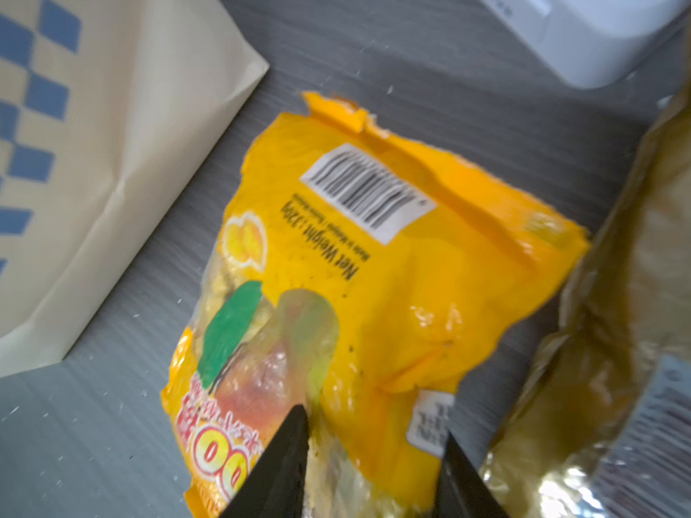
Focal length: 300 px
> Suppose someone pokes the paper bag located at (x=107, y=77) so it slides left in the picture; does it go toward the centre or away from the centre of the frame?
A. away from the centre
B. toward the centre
A.
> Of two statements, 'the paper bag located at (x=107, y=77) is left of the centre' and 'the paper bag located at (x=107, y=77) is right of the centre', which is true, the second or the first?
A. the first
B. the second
A.
